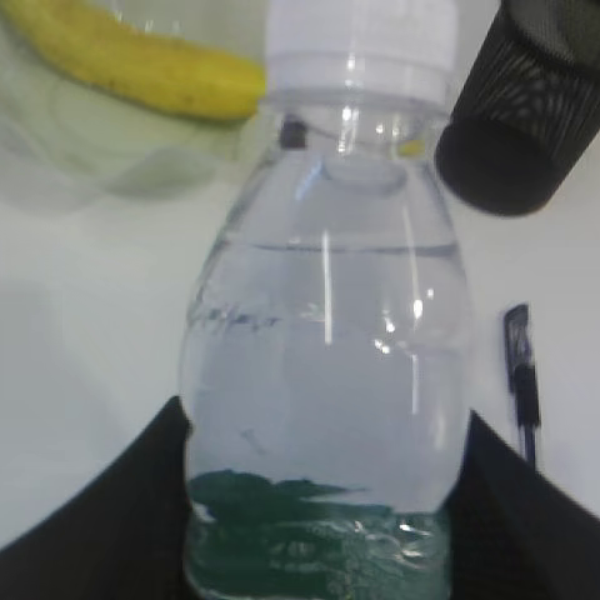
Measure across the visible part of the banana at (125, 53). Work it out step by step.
Real size ≈ 3.9 cm
Edges: (111, 93), (134, 29)
Size in the image = √((134 - 111)² + (93 - 29)²) = 68 px
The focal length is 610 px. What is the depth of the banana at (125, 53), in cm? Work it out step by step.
Distance = focal length · real size / size in the image = 610 · 3.9 / 68 = 35.0 cm
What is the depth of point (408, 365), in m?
0.096
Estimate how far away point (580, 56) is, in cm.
35.3
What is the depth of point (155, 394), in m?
0.278
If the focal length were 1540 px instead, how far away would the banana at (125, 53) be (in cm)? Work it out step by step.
Distance = focal length · real size / size in the image = 1540 · 3.9 / 68 = 88.3 cm
